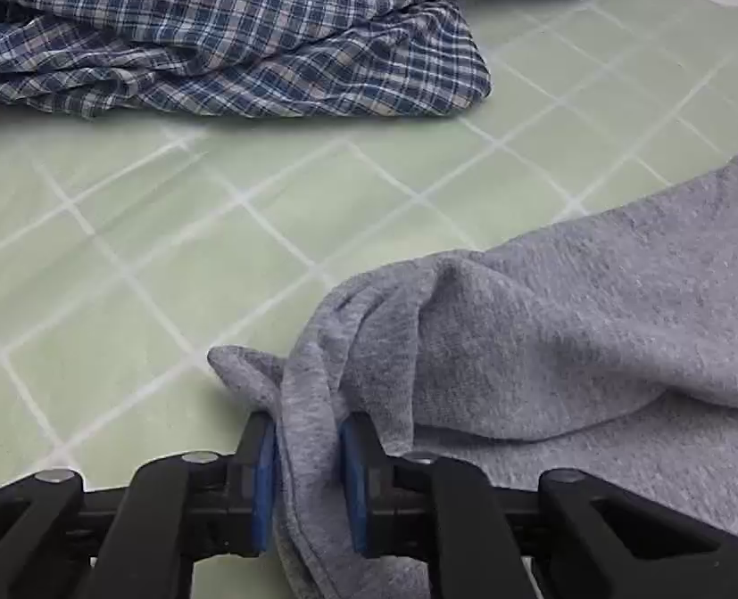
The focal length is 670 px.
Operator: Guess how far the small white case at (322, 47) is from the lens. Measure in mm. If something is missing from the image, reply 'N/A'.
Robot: N/A
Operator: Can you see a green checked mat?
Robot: yes
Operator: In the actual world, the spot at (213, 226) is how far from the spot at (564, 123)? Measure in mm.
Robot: Taking depth into account, the spot at (213, 226) and the spot at (564, 123) are 152 mm apart.
